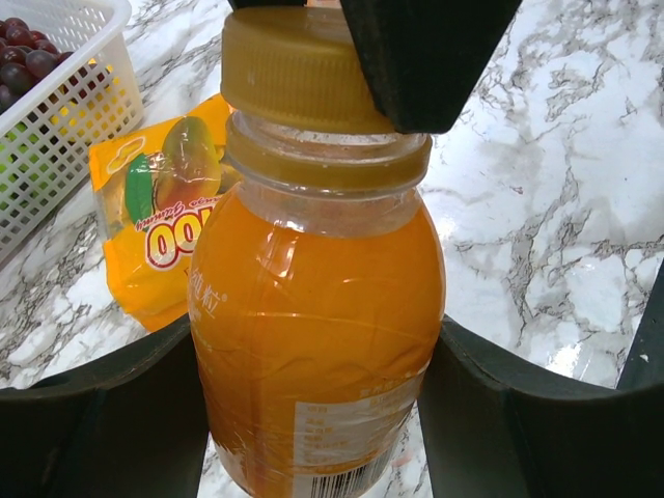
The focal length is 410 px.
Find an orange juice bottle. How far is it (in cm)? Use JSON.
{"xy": [316, 279], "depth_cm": 7.4}
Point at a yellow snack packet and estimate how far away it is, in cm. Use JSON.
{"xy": [160, 176], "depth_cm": 27.4}
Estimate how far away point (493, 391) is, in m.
0.07
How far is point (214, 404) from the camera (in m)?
0.10
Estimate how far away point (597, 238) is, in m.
0.30
